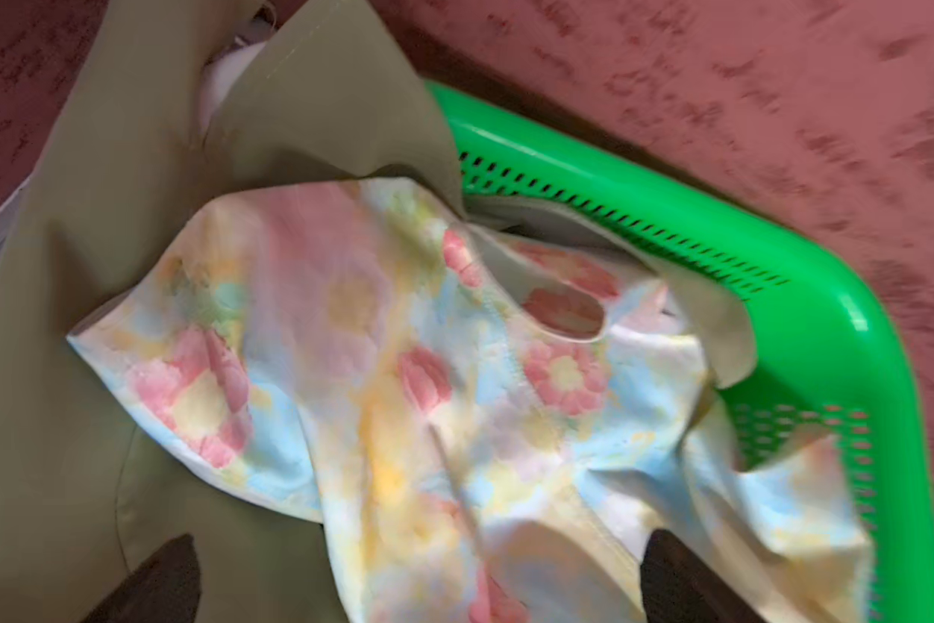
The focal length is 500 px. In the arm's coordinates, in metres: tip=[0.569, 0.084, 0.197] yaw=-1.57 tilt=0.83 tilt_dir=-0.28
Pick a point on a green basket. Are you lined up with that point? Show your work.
Green basket: pixel (835, 375)
Going straight down, the gripper lands at: (343, 518)
Error right in the picture ≈ 0.268 m
Error up in the picture ≈ 0.054 m
Picture right, in the arm's axes = (cos(yaw), sin(yaw)) = (cos(-1.57), sin(-1.57)) = (0.001, -1.000)
Picture up, in the arm's axes = (-sin(yaw), cos(yaw)) = (1.000, 0.001)
Move = error right * picture right + error up * picture up = 0.268 * (0.001, -1.000) + 0.054 * (1.000, 0.001) = (0.054, -0.268) m
New position = tip + move = (0.569, 0.084) + (0.054, -0.268) = (0.623, -0.184) m
Distance to move = sqrt(0.054^2 + (-0.268)^2) = 0.273 m
Lined up (within 0.02 m)? 0.273 >= 0.02, so no
